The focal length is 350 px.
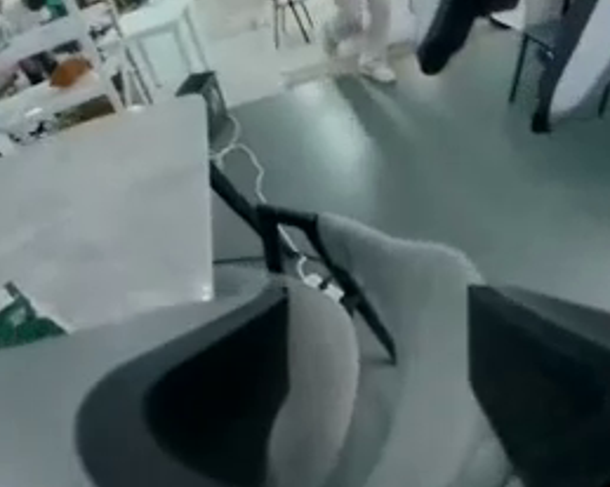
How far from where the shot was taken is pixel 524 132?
142.6 cm

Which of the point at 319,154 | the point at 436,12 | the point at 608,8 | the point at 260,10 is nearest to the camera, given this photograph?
the point at 608,8

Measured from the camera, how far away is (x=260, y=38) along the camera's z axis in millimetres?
3507

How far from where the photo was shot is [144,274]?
0.448 m

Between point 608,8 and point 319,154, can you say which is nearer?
point 608,8

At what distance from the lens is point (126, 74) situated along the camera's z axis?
7.045 ft

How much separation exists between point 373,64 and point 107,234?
197.3cm

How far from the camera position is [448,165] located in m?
1.443

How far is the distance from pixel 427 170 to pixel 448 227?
311mm

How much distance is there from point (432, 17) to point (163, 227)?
0.445 m

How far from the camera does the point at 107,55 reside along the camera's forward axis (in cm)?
219.1

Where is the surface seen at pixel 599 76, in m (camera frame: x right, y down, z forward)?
(0.102, -0.052, 0.086)

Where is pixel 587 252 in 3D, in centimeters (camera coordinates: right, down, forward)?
(98.4, 10.4, 105.1)

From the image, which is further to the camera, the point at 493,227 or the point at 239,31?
the point at 239,31

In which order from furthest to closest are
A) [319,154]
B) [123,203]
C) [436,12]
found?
[319,154] → [123,203] → [436,12]

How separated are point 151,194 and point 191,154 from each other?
0.311 ft

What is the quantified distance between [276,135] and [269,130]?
2.80 inches

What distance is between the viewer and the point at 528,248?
114.1 cm

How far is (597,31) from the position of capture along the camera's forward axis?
8.0cm

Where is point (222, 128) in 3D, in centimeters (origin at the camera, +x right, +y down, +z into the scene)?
(-47.5, -61.4, 191.7)

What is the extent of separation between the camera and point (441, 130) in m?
1.576

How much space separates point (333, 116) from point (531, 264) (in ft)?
4.085

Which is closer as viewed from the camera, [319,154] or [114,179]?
[114,179]
